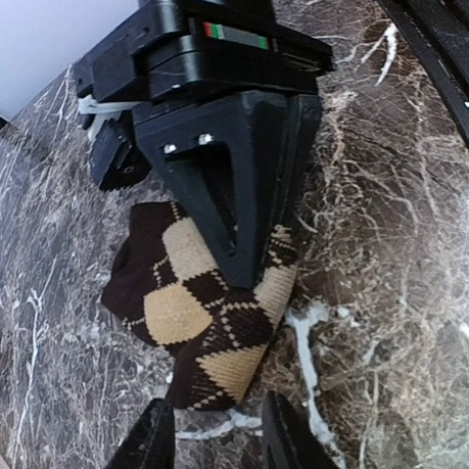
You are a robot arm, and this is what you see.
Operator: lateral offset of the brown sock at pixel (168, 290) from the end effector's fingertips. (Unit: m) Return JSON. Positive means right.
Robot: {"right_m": -0.024}
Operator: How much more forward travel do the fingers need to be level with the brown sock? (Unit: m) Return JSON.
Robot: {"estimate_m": 0.088}
